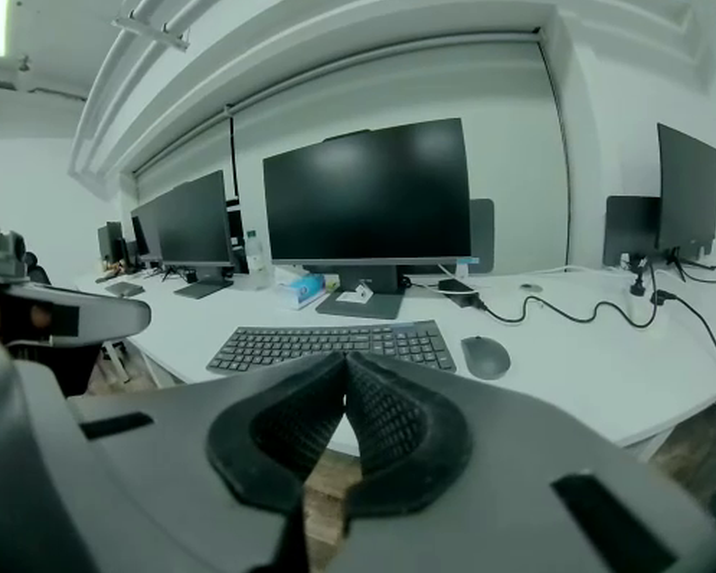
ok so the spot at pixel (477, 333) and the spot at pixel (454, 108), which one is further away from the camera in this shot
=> spot at pixel (454, 108)
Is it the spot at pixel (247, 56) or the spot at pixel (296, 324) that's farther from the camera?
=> spot at pixel (247, 56)
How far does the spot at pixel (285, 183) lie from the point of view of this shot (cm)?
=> 53.2
